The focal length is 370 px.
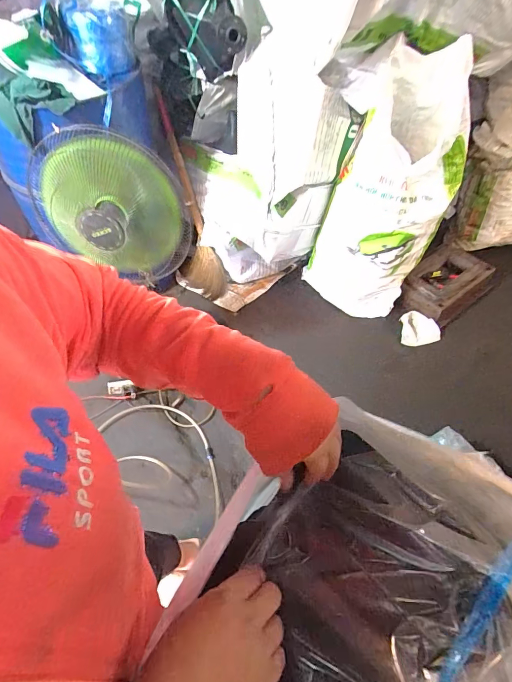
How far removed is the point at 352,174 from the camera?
1.383 metres

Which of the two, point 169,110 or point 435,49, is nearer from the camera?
point 435,49

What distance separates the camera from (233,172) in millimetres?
1575

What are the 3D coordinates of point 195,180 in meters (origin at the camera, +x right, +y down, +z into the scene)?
(-0.281, -0.741, 1.702)

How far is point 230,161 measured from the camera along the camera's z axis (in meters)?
1.607

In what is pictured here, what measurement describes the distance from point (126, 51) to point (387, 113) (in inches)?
35.16

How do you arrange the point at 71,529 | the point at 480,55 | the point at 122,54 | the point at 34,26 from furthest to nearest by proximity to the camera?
the point at 480,55 > the point at 122,54 > the point at 34,26 > the point at 71,529

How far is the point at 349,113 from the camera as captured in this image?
1304 mm

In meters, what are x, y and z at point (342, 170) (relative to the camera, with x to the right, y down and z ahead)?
(0.346, -0.684, 1.476)

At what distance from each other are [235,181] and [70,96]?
662mm

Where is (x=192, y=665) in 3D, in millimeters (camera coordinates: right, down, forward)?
(-40, 205, 232)

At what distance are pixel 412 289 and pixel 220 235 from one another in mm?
911

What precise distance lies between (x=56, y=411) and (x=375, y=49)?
1.519m

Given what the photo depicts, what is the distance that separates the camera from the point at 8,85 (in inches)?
41.75

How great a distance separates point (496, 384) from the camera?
1.415 meters

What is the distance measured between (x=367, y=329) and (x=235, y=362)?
1477 mm

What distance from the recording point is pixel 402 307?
1.663 meters

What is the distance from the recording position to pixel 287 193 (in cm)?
136.4

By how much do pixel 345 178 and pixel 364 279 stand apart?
0.403m

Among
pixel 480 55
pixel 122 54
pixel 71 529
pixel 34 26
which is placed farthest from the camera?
pixel 480 55

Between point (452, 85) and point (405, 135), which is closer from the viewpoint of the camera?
point (452, 85)

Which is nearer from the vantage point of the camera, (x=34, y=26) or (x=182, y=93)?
(x=34, y=26)

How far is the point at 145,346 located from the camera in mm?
324
